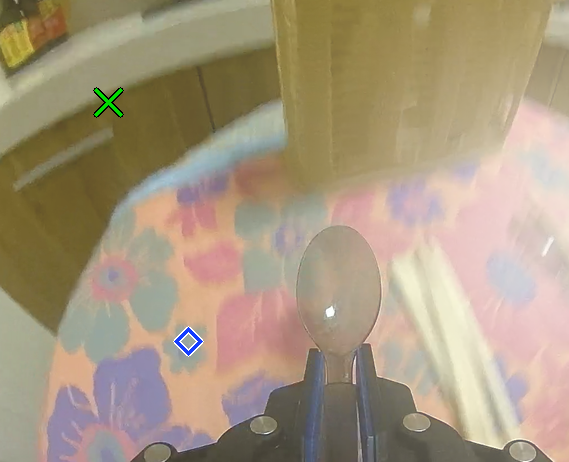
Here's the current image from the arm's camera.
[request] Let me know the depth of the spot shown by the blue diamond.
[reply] Maybe 6.6 inches.
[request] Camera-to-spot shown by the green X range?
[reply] Around 12.0 inches.
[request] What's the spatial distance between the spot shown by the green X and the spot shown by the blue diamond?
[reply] The distance is about 10.7 inches.
